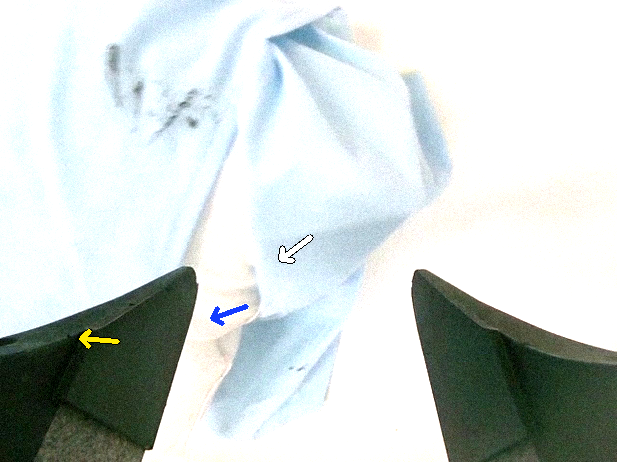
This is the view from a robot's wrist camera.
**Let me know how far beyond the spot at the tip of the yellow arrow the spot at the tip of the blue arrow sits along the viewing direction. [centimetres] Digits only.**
14.3

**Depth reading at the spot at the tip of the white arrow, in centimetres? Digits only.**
21.3

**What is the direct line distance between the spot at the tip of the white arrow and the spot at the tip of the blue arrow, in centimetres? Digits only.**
5.5

